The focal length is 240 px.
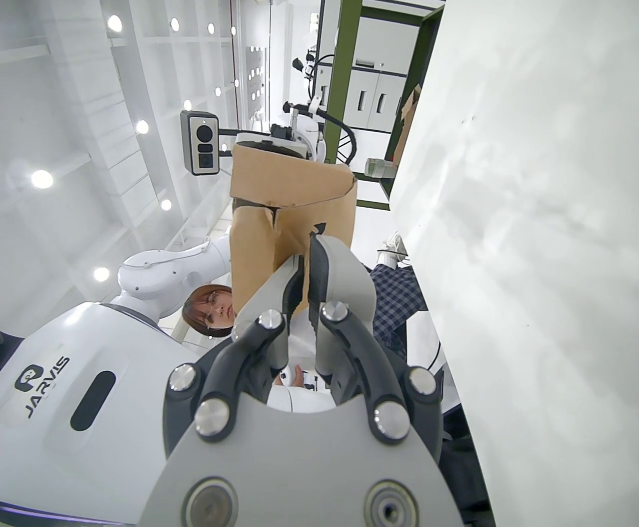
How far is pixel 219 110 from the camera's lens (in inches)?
217.70

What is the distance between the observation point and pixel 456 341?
30.0 cm

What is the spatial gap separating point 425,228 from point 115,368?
1.667 ft

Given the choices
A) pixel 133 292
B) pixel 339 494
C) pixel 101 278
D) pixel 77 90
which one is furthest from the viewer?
pixel 101 278

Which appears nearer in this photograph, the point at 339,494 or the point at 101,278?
the point at 339,494

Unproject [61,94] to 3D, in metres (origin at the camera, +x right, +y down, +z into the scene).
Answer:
(-3.363, -2.209, 2.917)

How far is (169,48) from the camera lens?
396.8 centimetres

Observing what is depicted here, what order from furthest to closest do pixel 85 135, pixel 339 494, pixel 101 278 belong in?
pixel 101 278 → pixel 85 135 → pixel 339 494

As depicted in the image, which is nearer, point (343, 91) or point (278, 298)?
point (278, 298)

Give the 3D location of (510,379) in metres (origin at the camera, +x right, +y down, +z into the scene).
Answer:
(0.191, 0.117, 0.208)

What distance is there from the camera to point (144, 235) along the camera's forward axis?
437.4cm

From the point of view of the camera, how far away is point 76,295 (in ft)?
11.51

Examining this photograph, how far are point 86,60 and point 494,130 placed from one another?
4.92 meters

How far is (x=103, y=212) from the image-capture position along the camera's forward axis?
376.5 centimetres

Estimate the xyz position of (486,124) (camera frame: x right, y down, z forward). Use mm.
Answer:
(213, -157, 266)

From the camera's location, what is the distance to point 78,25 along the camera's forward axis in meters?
2.69

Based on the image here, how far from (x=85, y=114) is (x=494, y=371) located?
4.89 metres

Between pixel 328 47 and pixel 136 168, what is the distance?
4167mm

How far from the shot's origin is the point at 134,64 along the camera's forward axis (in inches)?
140.36

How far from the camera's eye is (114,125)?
3.55 metres

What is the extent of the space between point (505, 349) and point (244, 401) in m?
0.27

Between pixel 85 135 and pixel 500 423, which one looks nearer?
pixel 500 423

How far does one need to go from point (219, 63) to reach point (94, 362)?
6.89 metres
